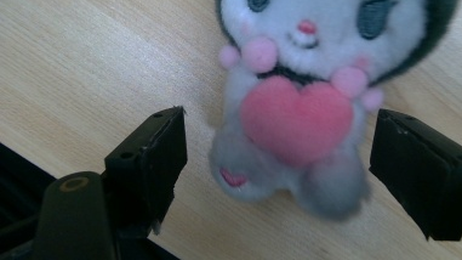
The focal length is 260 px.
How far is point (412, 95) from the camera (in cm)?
11.4
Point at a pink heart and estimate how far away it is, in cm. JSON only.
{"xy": [296, 118], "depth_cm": 9.2}
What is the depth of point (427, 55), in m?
0.108
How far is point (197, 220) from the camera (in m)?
0.139
